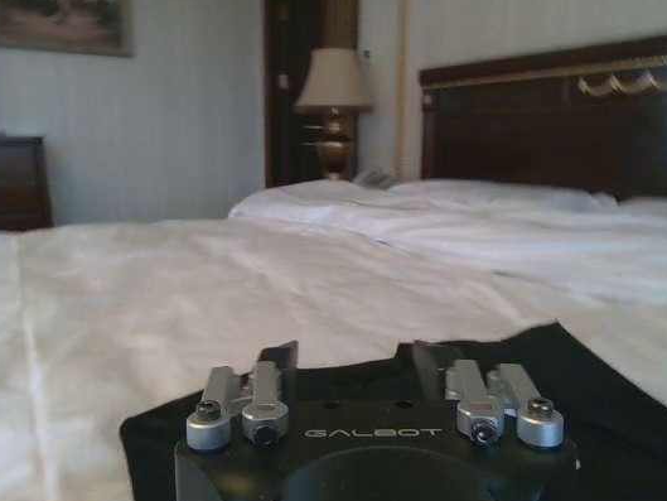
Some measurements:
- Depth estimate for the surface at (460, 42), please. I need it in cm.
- 223.2 centimetres
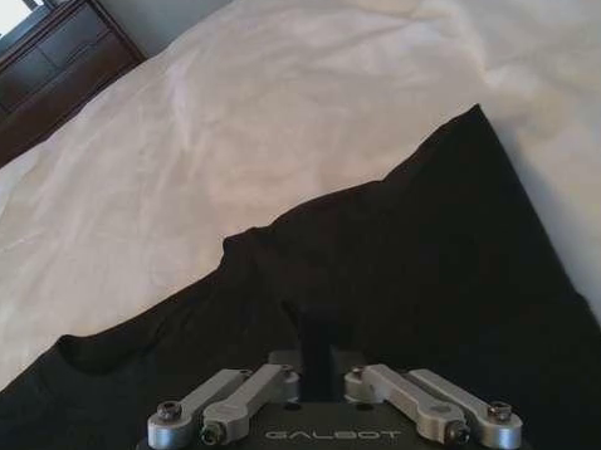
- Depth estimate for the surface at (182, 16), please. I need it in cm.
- 312.5 centimetres
